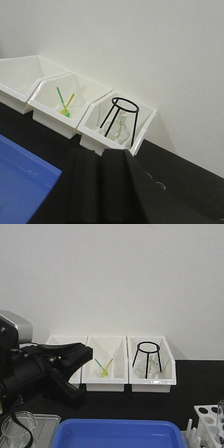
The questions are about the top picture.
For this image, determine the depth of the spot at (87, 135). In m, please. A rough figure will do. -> Close to 0.57 m.
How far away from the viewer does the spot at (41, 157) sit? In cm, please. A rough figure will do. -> Roughly 53 cm.
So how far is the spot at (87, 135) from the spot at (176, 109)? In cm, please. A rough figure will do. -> Best guess: 30 cm.
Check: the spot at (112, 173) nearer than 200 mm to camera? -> Yes
